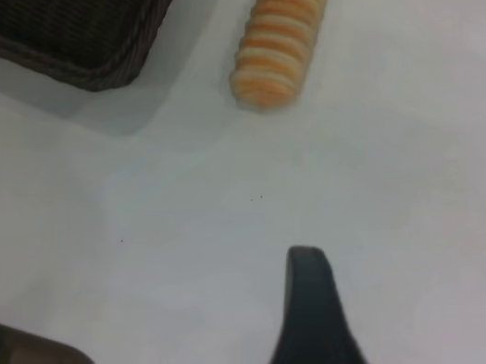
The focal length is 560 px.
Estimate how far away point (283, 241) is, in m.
0.454
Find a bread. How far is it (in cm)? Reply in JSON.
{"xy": [274, 54], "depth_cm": 47.3}
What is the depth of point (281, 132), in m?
0.493
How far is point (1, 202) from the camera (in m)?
0.476
